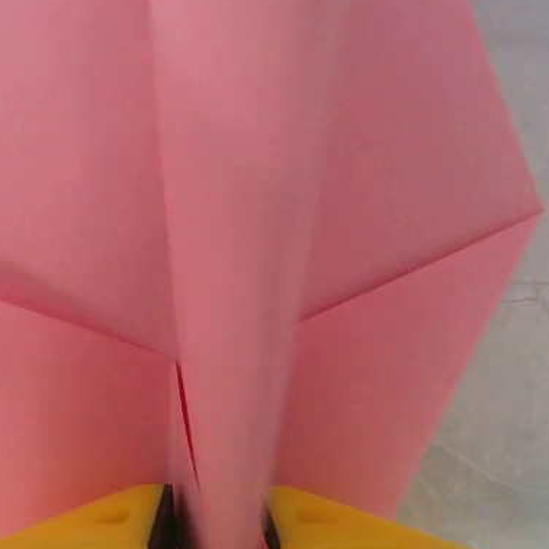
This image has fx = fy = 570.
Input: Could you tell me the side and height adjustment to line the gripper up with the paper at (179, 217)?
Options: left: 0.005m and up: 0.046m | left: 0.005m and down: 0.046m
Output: left: 0.005m and up: 0.046m
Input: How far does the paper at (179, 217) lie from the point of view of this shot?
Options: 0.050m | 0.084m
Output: 0.084m
